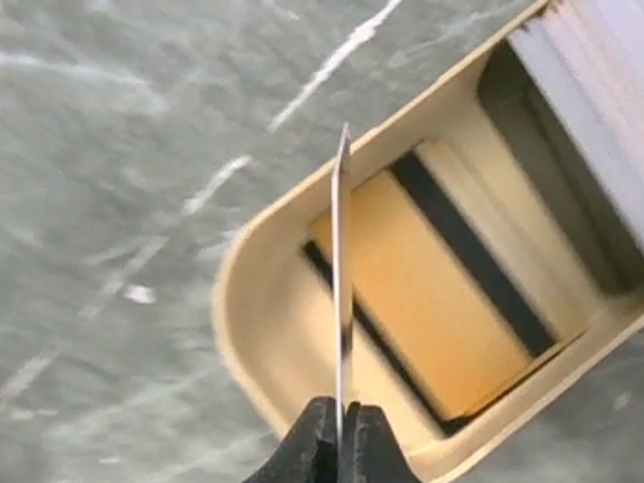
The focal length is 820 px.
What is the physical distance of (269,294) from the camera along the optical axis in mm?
292

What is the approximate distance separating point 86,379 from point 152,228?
0.197 ft

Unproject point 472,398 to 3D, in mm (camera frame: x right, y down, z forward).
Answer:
(53, 56, 285)

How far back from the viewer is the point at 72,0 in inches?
12.85

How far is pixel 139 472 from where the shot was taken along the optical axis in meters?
0.293

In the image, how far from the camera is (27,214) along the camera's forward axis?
1.026 ft

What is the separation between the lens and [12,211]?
0.314 metres

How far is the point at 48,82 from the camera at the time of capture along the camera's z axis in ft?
1.055

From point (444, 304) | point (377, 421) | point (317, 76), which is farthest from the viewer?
point (317, 76)

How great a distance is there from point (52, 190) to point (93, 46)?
57mm

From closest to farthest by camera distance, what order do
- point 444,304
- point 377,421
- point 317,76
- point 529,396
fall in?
point 377,421
point 529,396
point 444,304
point 317,76

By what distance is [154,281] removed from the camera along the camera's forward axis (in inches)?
12.01

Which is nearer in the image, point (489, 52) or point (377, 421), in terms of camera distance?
point (377, 421)

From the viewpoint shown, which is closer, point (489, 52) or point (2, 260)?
point (489, 52)

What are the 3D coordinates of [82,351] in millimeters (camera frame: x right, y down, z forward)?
(-86, 40, 302)

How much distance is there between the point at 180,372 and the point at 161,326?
0.059 feet

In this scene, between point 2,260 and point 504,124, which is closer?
point 504,124

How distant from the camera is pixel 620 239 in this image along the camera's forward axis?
261 millimetres

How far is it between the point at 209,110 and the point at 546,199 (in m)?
0.128

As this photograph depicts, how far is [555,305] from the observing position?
29.1 cm

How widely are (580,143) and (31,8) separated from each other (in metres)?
0.212

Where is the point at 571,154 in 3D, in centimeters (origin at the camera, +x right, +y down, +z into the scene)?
(7.7, -2.7, 25.3)

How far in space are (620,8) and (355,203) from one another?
10.9 centimetres
